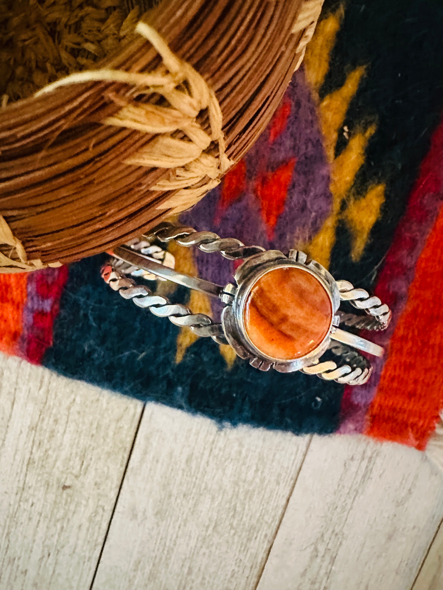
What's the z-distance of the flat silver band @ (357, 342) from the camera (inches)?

6.3 inches, roughly.

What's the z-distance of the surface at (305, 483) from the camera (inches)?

7.4 inches, roughly.

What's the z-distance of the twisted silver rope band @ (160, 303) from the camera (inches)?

5.9 inches, roughly.

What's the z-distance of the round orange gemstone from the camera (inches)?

6.0 inches, roughly.

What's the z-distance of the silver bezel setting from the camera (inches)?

5.8 inches, roughly.

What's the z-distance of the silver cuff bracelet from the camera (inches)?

5.9 inches, roughly.

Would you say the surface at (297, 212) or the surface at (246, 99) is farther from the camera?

The surface at (297, 212) is the farther one.

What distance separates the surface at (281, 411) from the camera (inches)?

7.1 inches from the camera.

